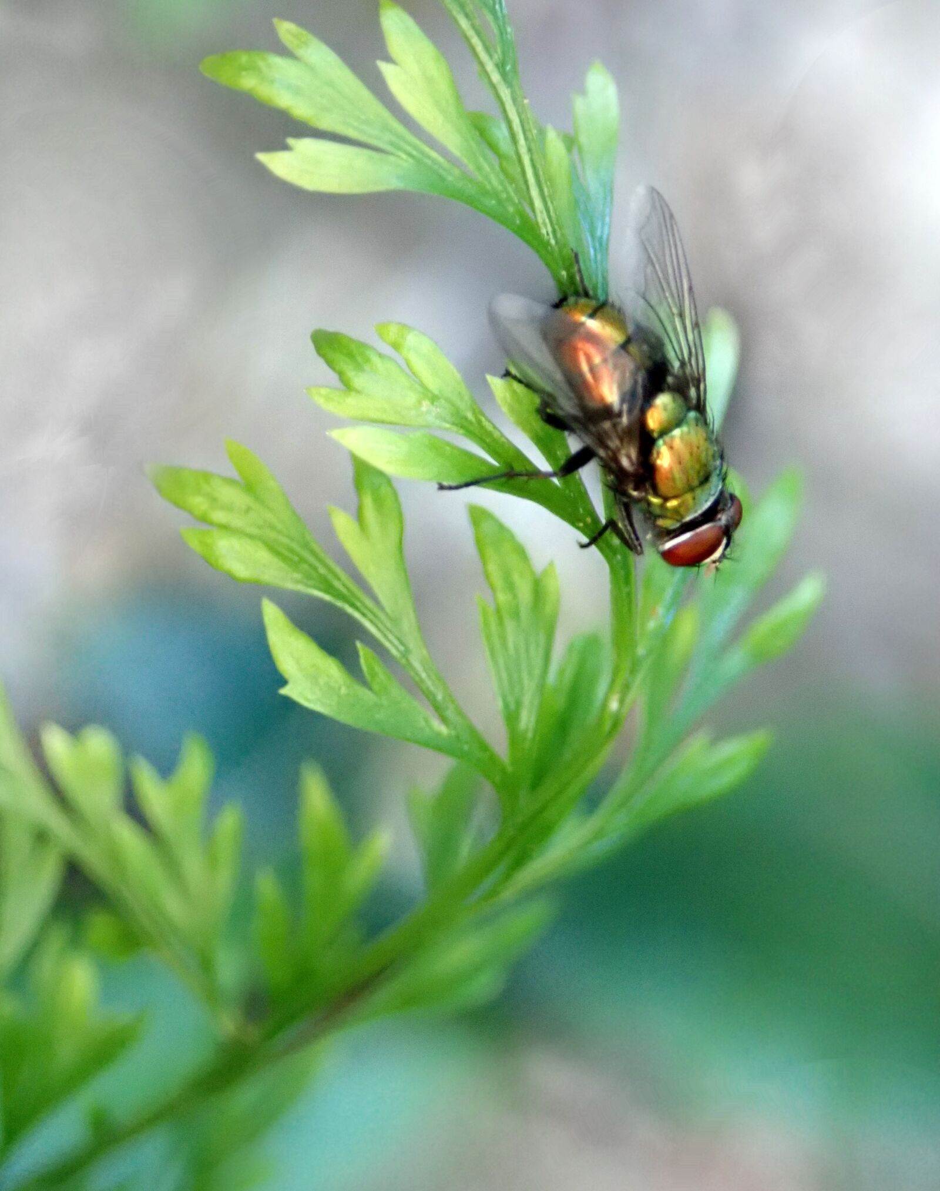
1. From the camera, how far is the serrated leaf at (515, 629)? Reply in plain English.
It's roughly 4.4 cm from the lens.
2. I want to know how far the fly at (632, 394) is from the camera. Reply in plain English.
Close to 4.8 cm.
